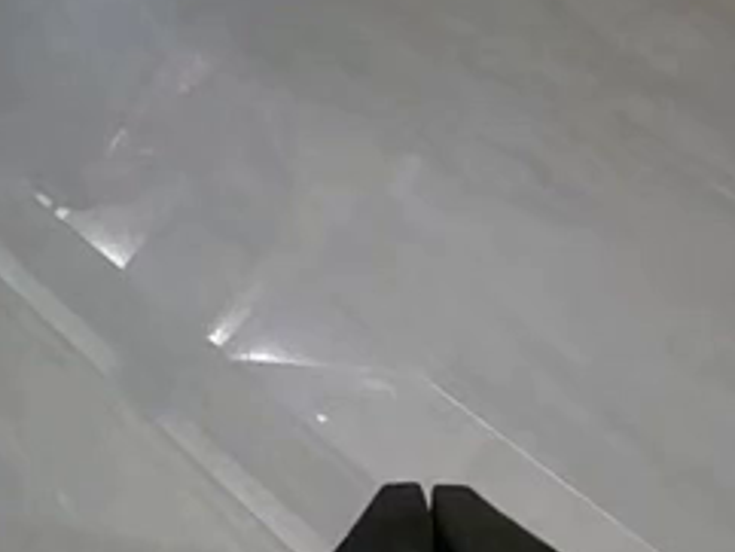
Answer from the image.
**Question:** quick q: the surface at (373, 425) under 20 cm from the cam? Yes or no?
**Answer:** no

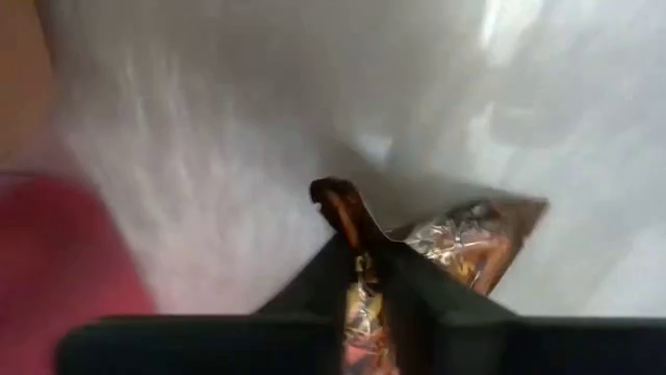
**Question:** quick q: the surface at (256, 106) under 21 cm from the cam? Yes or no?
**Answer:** yes

